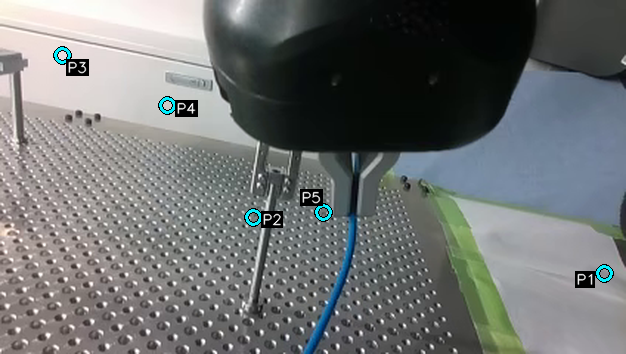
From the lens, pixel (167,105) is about 46 inches away.
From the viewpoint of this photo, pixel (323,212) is 22 inches away.
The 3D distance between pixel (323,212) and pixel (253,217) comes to 4 inches.
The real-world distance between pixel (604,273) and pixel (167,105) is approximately 40 inches.
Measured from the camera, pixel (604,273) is 25 inches away.
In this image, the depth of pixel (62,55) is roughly 45 inches.
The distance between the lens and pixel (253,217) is 20 inches.
